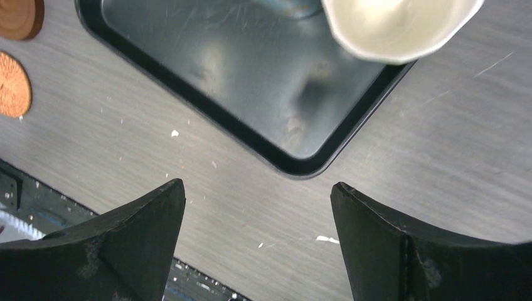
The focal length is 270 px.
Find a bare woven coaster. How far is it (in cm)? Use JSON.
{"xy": [15, 88], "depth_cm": 39.9}
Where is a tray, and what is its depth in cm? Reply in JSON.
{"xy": [257, 66], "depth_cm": 29.2}
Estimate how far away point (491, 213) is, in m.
0.269
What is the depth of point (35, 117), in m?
0.413
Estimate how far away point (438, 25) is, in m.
0.146
